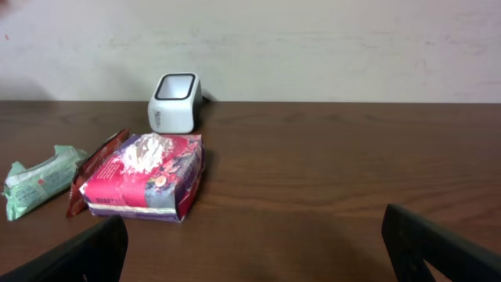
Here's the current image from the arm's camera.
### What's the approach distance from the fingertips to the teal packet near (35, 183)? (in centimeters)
20.4

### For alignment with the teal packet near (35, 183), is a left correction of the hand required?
Yes.

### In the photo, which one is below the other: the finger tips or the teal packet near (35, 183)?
The finger tips.

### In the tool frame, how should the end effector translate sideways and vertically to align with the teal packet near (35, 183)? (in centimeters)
left by 28.2, down by 11.9

